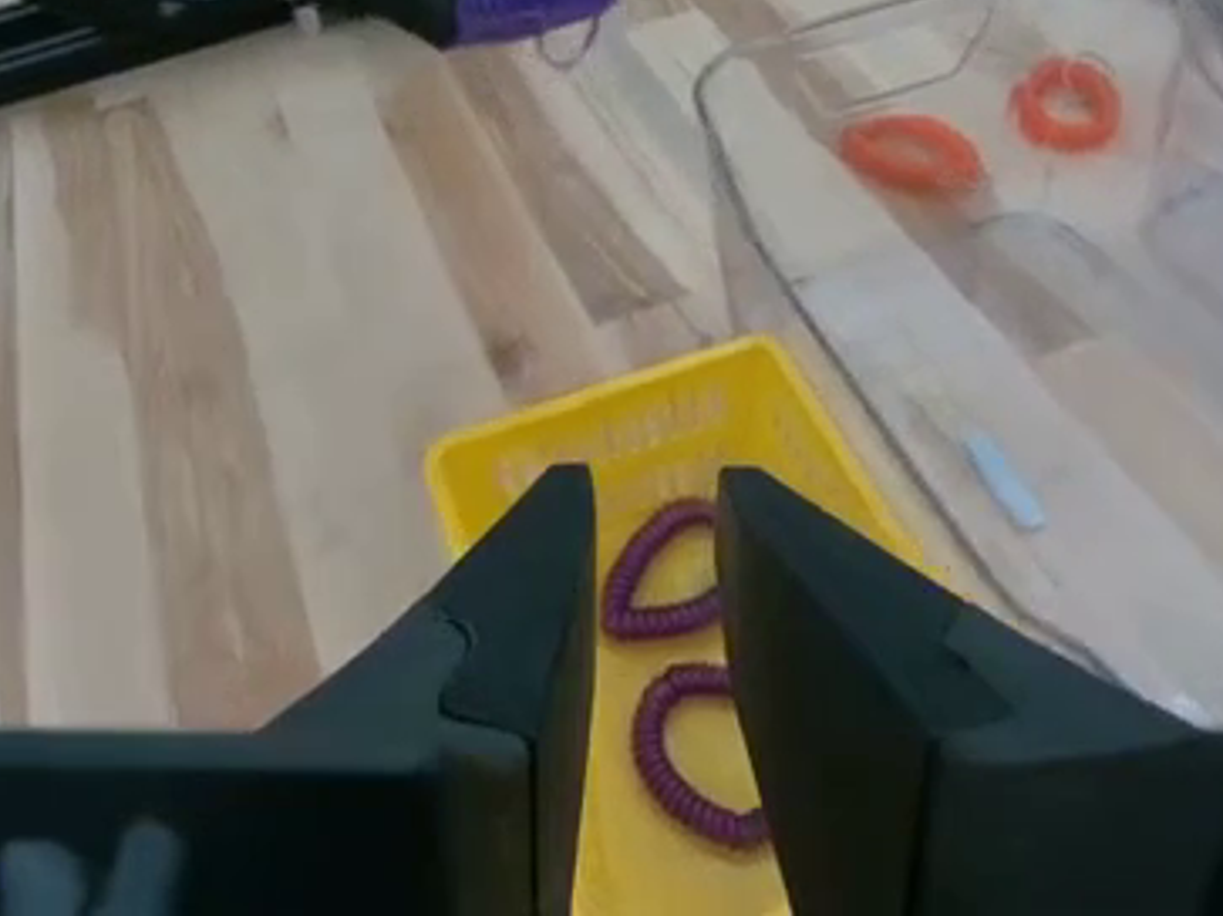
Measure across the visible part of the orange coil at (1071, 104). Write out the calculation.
Physical size ≈ 4.5 cm
Edges: (1012, 104), (1120, 104)
Size in pixels = 1120 - 1012 = 108 px
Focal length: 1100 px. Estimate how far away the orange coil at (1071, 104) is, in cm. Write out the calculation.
Distance from the camera = focal length · physical size / size in pixels = 1100 · 4.5 / 108 = 45.8 cm
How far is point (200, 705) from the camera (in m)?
0.333
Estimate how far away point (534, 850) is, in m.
0.062
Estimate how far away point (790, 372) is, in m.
0.319
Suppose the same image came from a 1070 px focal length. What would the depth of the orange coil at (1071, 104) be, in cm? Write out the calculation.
Distance from the camera = focal length · physical size / size in pixels = 1070 · 4.5 / 108 = 44.6 cm
